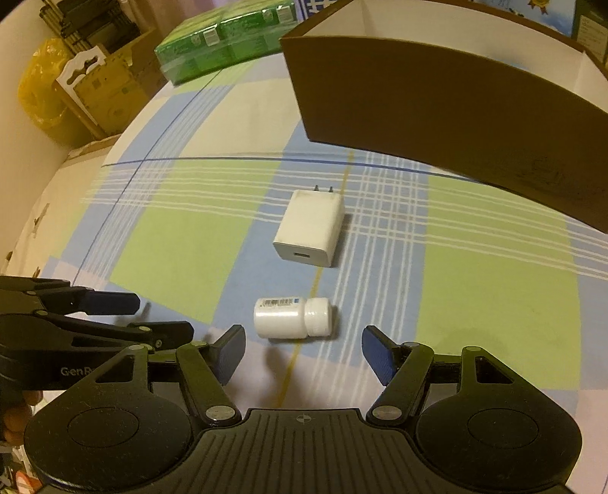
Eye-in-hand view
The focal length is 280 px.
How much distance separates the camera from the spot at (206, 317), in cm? about 21.1 cm
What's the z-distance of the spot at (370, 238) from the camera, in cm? about 21.5 cm
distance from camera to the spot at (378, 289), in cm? about 19.4 cm
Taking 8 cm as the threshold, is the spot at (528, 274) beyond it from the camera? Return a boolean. true
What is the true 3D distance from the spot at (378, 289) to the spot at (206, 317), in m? about 0.132 m
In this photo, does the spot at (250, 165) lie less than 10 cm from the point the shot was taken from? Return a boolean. false
